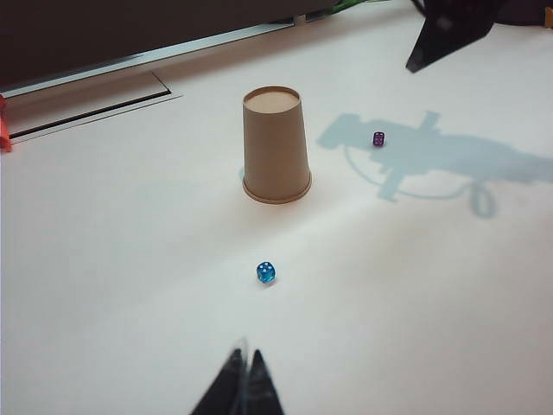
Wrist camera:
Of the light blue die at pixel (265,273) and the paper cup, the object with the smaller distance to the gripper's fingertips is the light blue die.
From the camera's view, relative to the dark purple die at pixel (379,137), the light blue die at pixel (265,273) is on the left.
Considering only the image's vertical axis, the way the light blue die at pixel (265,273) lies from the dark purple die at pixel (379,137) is down.
